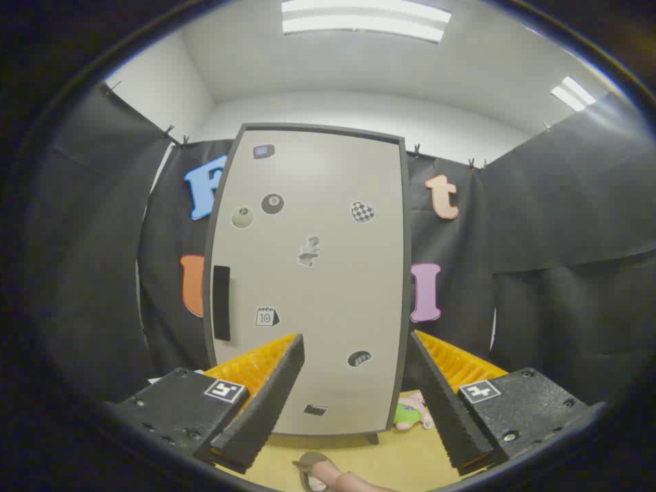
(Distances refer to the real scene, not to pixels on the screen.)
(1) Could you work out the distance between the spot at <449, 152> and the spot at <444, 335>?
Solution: Approx. 1.45 metres
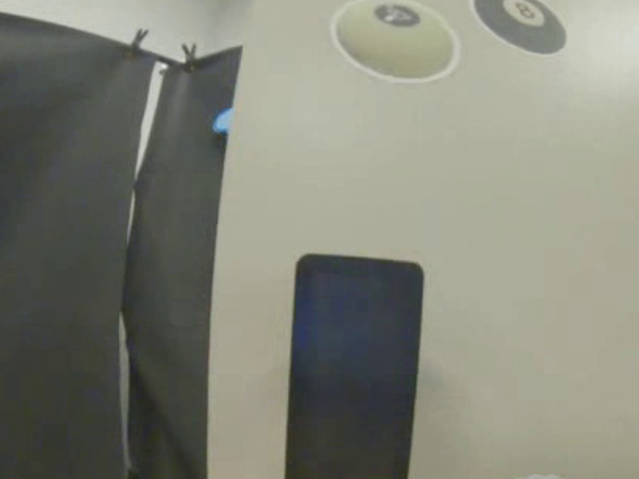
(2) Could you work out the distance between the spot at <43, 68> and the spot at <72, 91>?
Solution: Approx. 0.11 metres
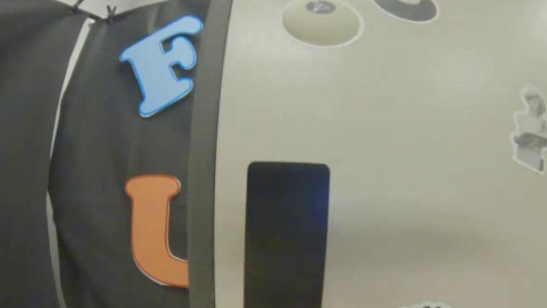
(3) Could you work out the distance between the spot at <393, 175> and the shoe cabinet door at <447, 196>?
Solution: Approx. 0.04 metres
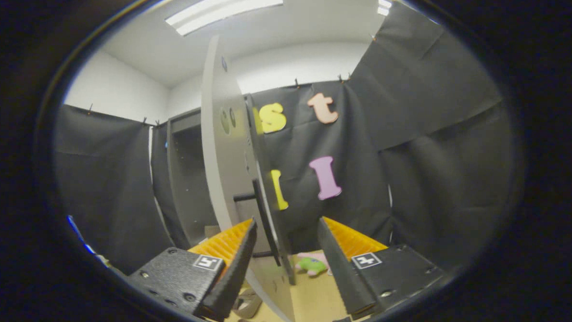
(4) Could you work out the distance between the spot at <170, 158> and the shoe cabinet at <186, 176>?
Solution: Approx. 0.13 metres
